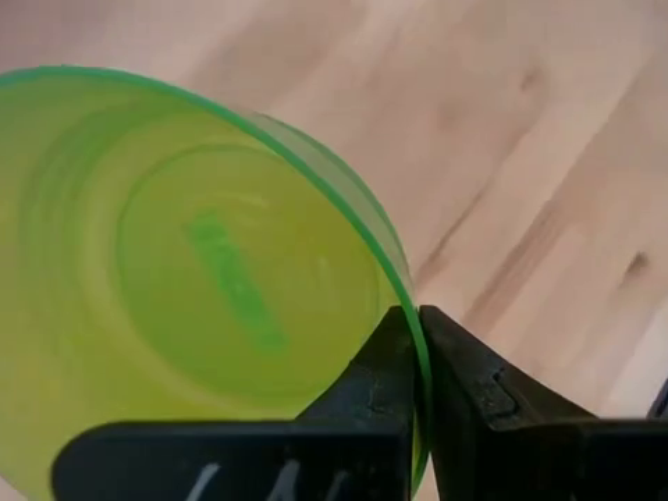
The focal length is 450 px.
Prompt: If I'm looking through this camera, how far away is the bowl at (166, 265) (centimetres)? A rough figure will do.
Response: 15 cm

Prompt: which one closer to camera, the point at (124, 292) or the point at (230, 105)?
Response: The point at (124, 292)

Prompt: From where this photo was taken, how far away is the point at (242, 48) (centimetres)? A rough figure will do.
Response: 28 cm

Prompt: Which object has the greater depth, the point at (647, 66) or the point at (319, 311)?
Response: The point at (647, 66)

